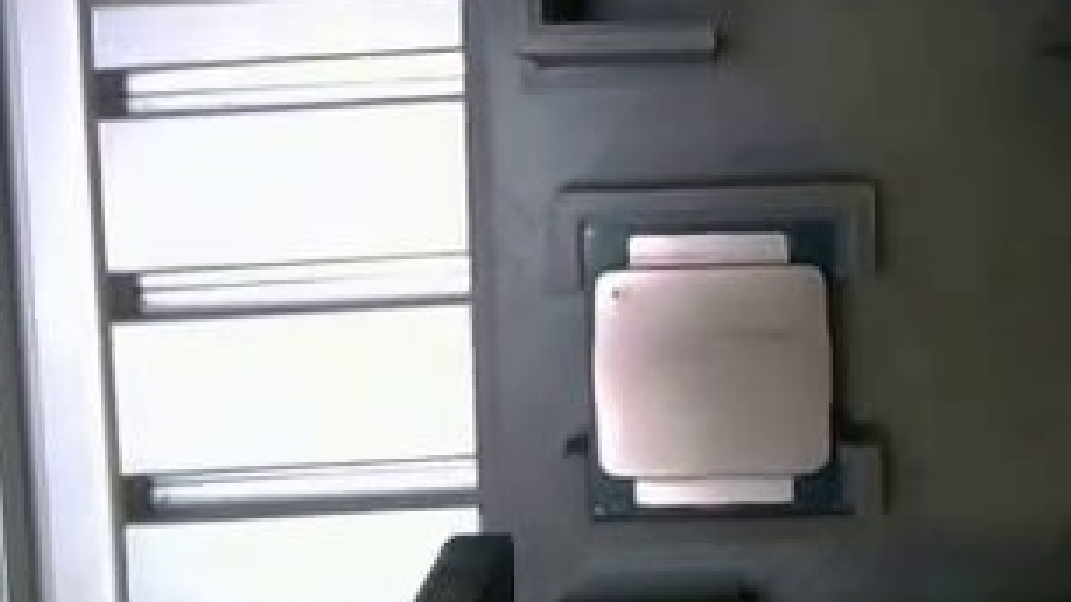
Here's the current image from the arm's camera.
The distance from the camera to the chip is 24.0 centimetres.
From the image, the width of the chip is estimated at 4.1 centimetres.
